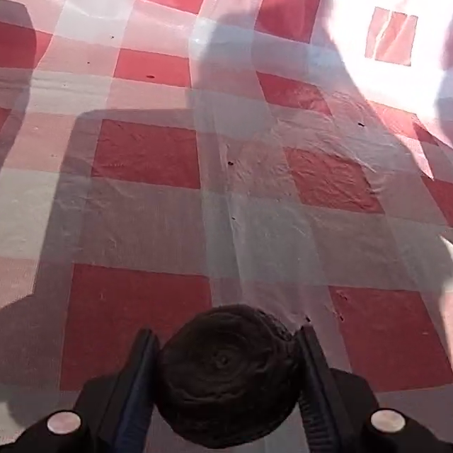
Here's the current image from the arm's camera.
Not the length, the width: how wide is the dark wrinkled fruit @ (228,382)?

About 1.4in across.

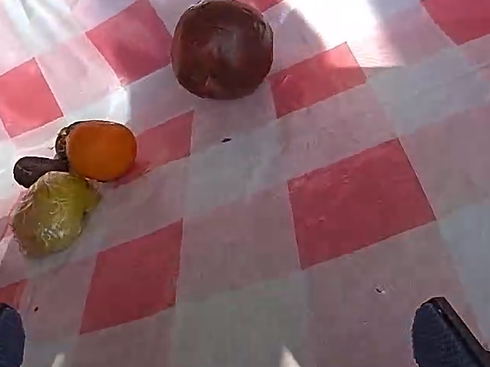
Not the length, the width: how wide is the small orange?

About 1.8in across.

